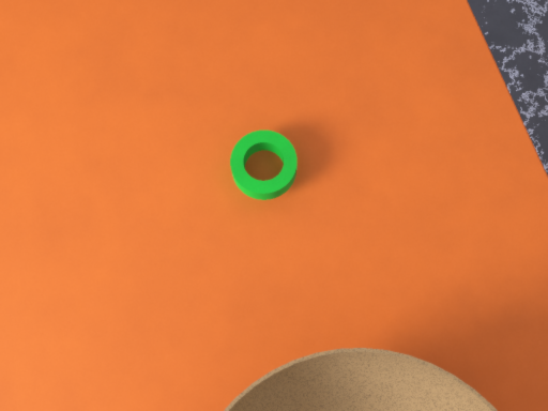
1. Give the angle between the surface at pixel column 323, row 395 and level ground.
About 41 degrees
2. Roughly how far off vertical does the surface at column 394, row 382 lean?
About 41 degrees
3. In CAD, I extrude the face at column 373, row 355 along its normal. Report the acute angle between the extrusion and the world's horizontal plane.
About 16 degrees
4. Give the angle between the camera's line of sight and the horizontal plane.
About 75 degrees
